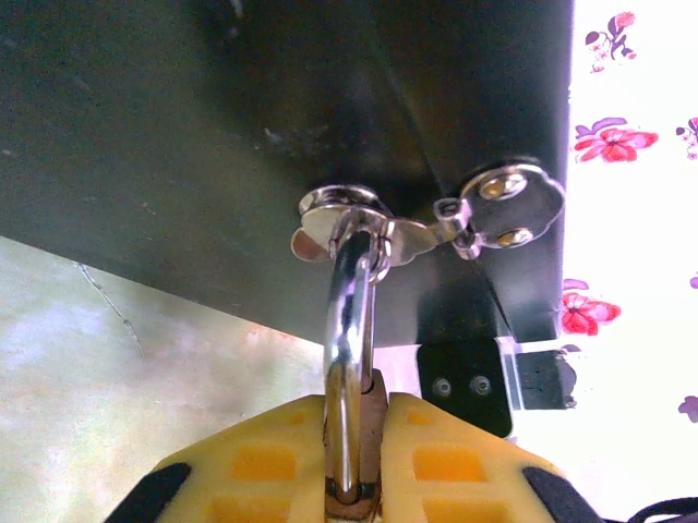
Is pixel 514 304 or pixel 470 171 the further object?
pixel 514 304

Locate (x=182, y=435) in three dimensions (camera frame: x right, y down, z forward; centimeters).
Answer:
(-4.6, 4.8, 11.8)

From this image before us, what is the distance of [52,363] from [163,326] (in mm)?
29

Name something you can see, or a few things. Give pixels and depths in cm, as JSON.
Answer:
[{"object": "dark box", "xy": [164, 163], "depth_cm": 6.4}]

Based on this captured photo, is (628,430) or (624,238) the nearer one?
(628,430)

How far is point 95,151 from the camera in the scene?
2.40 inches

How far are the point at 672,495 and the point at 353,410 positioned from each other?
0.65m

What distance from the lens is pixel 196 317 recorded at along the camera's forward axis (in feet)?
0.42

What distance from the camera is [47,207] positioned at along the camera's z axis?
2.91 inches

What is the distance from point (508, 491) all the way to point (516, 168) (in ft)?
0.15

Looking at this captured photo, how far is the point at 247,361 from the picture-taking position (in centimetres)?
14.6

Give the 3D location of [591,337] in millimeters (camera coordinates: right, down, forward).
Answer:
(345, 108, 604)

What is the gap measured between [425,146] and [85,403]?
0.299 ft

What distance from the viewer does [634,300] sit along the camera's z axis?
598 mm

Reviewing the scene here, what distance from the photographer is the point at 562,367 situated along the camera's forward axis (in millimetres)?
169

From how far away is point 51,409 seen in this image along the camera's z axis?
88 millimetres

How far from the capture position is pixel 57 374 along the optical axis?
8.9 centimetres

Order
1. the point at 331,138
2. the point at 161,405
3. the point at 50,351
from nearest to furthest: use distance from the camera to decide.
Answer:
the point at 331,138
the point at 50,351
the point at 161,405
